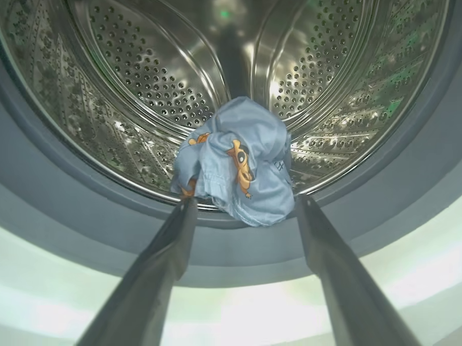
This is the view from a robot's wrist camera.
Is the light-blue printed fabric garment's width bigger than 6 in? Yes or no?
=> no
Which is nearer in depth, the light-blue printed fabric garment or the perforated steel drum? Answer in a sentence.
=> For the light-blue printed fabric garment versus the perforated steel drum, closer to the camera is the light-blue printed fabric garment.
